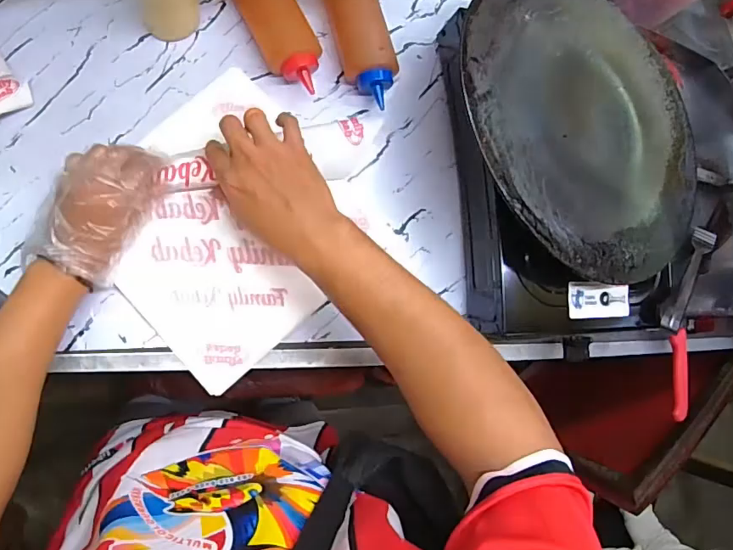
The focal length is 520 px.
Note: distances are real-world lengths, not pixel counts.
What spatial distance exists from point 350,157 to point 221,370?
0.865 feet

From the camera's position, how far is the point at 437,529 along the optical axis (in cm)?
44.9

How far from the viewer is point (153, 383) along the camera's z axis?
99.9cm

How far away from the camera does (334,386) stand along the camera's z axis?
1.055 meters

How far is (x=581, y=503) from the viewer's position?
322 mm

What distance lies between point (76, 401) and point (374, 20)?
132.6 cm

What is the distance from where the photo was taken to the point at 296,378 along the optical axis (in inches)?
39.26

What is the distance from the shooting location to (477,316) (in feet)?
1.855

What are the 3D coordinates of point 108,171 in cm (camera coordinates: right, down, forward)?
(-21.3, -9.4, 39.9)

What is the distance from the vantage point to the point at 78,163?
403 mm

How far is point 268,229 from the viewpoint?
0.437 meters

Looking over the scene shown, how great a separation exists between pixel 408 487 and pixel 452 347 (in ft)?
0.457

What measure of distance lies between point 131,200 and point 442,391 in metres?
0.301

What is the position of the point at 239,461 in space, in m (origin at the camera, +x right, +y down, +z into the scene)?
(-0.097, 0.148, 0.385)

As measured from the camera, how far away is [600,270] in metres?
0.486

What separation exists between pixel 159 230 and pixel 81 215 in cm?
11.0

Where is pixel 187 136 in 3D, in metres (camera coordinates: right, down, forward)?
(-0.175, -0.146, 0.501)
